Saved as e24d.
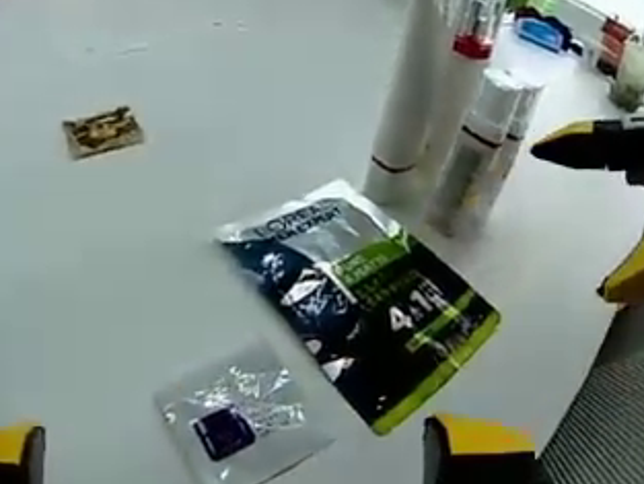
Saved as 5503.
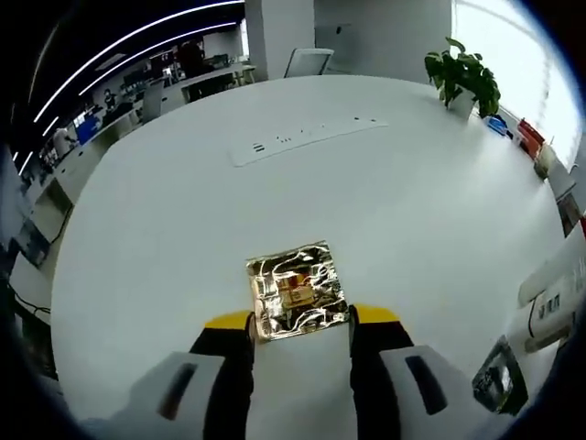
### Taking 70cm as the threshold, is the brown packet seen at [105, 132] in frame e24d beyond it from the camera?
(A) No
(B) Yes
(A) No

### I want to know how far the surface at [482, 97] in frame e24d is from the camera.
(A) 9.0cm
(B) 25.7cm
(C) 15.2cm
(B) 25.7cm

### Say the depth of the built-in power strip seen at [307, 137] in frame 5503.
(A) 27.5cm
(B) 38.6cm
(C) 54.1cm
(A) 27.5cm

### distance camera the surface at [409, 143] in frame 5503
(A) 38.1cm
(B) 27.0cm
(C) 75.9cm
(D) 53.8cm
(B) 27.0cm

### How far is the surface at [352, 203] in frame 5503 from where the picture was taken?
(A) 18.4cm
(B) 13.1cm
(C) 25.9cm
(A) 18.4cm

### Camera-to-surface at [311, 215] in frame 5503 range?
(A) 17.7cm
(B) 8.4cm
(A) 17.7cm

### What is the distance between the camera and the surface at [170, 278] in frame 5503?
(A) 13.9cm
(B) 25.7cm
(A) 13.9cm

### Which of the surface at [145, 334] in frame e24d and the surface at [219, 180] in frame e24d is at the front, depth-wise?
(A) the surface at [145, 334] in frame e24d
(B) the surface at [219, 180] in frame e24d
(A) the surface at [145, 334] in frame e24d

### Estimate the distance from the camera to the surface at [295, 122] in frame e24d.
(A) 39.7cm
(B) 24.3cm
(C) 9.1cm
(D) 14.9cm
(A) 39.7cm

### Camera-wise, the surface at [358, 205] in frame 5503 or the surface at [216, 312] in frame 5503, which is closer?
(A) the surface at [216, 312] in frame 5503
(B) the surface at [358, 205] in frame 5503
(A) the surface at [216, 312] in frame 5503

